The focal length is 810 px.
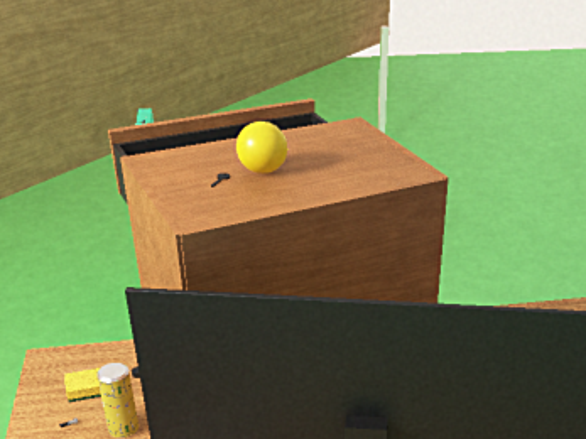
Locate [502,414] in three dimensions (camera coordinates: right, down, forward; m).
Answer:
(0.272, 0.252, 1.017)

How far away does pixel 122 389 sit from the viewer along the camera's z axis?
1.39 m

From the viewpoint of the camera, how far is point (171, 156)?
1.24 m

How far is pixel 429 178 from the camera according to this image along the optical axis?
1153 millimetres

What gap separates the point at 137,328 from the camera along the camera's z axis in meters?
1.03

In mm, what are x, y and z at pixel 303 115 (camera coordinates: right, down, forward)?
(20, -182, 1484)

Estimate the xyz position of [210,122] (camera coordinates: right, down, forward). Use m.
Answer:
(-0.138, -0.162, 1.427)

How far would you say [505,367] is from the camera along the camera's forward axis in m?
0.98

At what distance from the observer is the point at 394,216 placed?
1.14 metres

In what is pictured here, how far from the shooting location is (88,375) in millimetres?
1558

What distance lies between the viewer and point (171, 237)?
1.04 m

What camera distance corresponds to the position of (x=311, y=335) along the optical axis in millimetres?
1002
